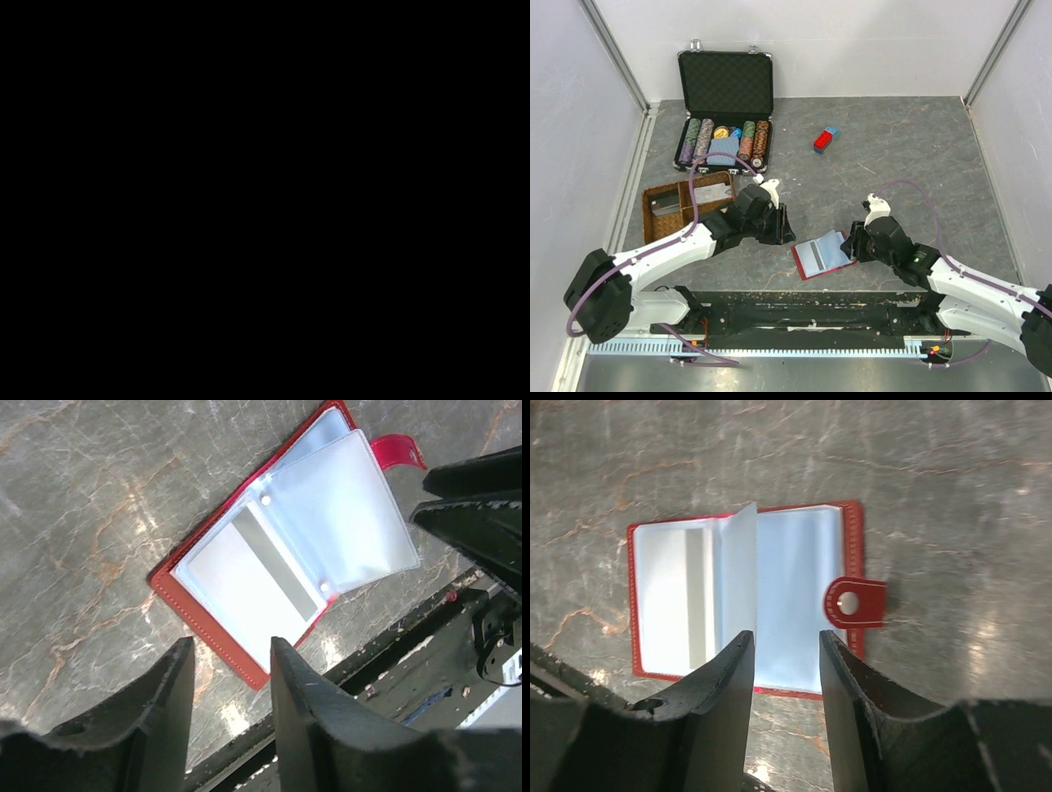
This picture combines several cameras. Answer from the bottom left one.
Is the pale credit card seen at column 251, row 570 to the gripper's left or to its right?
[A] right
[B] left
[A]
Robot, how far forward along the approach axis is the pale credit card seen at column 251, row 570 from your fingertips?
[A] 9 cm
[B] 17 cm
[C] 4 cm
[A]
